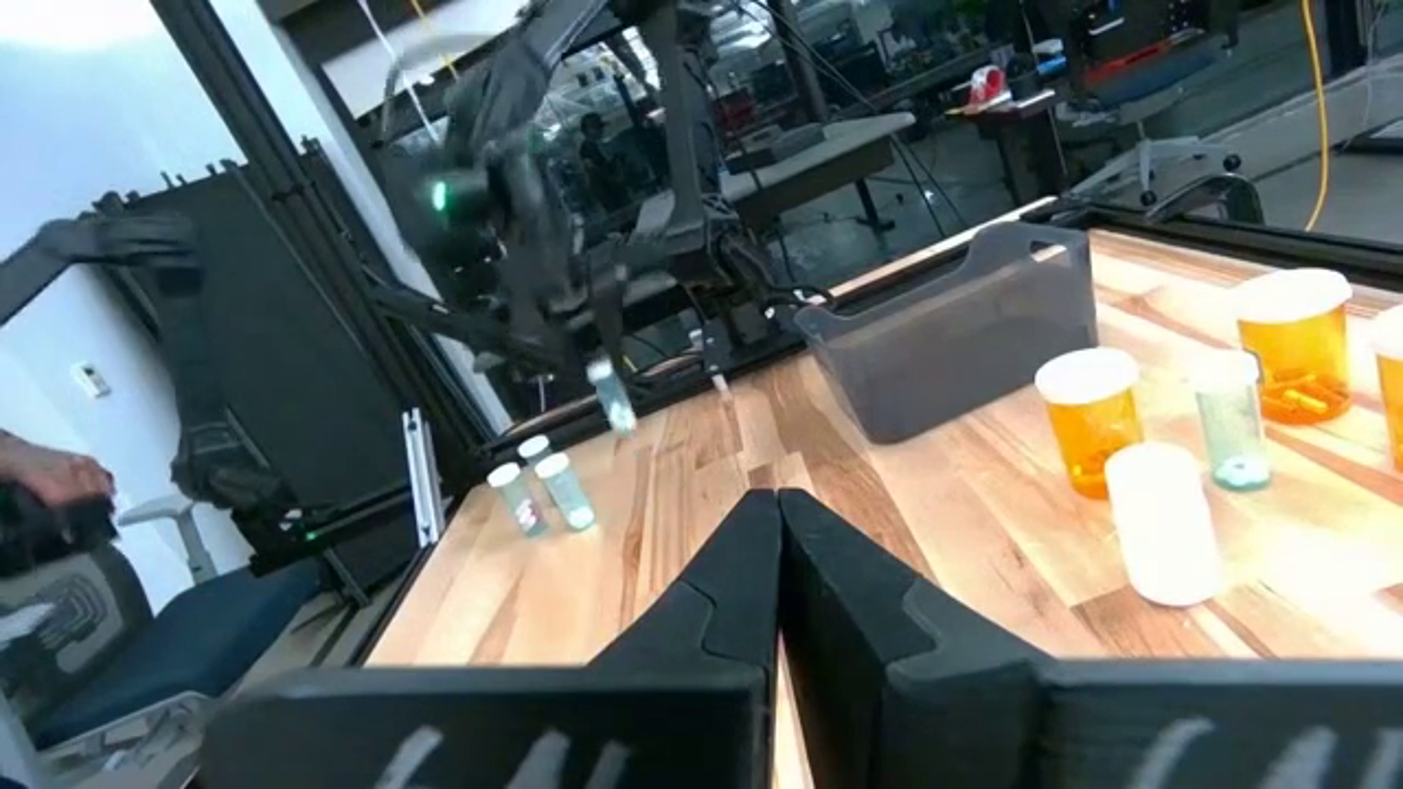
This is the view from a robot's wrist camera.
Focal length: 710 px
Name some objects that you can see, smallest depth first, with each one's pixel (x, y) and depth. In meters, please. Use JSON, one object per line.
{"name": "clear vial with white cap", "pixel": [1158, 502], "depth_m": 0.266}
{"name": "clear vial with white cap", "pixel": [1224, 384], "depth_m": 0.306}
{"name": "gray plastic bin", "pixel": [1020, 299], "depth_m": 0.464}
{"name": "clear vial with white cap", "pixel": [555, 472], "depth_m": 0.556}
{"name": "clear vial with white cap", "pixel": [507, 478], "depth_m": 0.586}
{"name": "office chair", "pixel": [104, 682], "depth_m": 1.587}
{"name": "office chair", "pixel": [1130, 62], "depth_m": 2.071}

